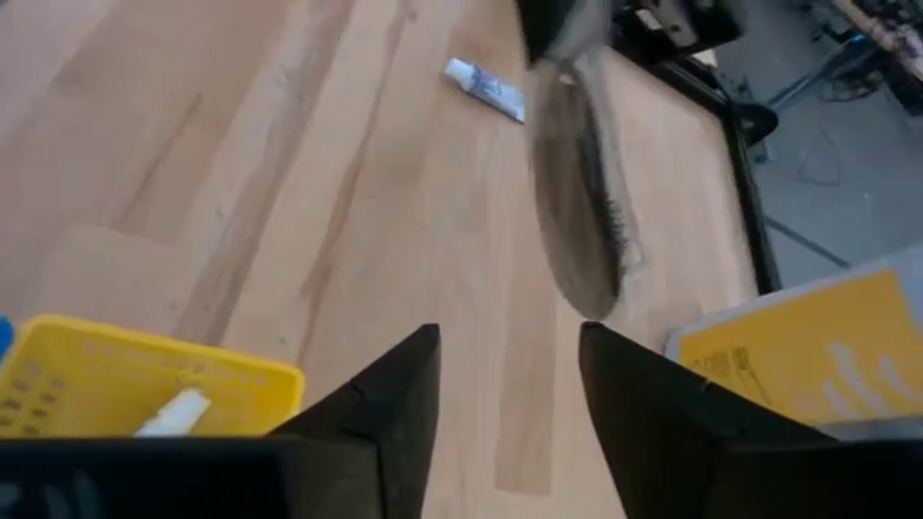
Input: In the direction the gripper is pointing, how far off is the white tube located at (476, 80), in inches? Roughly is fine. Return JSON.
Output: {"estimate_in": 15}
Input: Starting from the current fingertip position, how should the arm move in the gripper frame to reach the yellow basket located at (91, 375), in inches? Roughly is fine. Return JSON. Use signs: + is right and down and forward.
Output: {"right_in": -7, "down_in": 3, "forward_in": 4}
